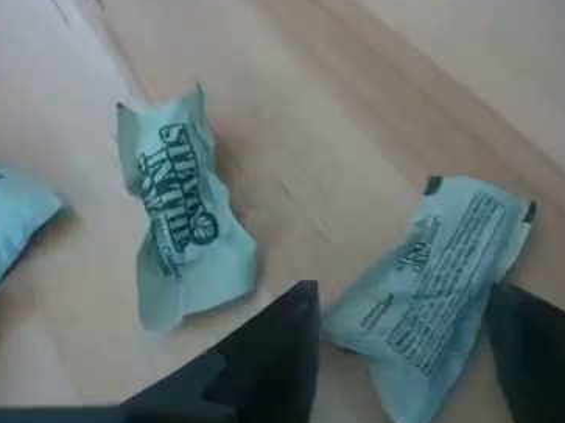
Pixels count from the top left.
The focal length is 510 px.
Question: What's the as-the-crow-flies distance from the stray sachet @ (433,290) to pixel (529,328)?
(A) 2.6 centimetres
(B) 0.9 centimetres
(C) 1.5 centimetres
Answer: (A)

Question: Estimate the distance between the camera and pixel (494,181).
(A) 11.9 centimetres
(B) 18.9 centimetres
Answer: (A)

Question: So how far is pixel (341,251) from pixel (344,237) (cm)?
Answer: 0.4 centimetres

Question: From the camera's point of view, is pixel (341,251) or pixel (466,414) farther away?
(A) pixel (466,414)
(B) pixel (341,251)
Answer: (B)

Question: Looking at this photo, is pixel (256,128) or the stray sachet @ (433,290) farther from where the picture was taken?
(A) the stray sachet @ (433,290)
(B) pixel (256,128)
Answer: (B)

Question: distance camera pixel (505,363)
(A) 13.8 centimetres
(B) 9.1 centimetres
(C) 6.0 centimetres
Answer: (B)

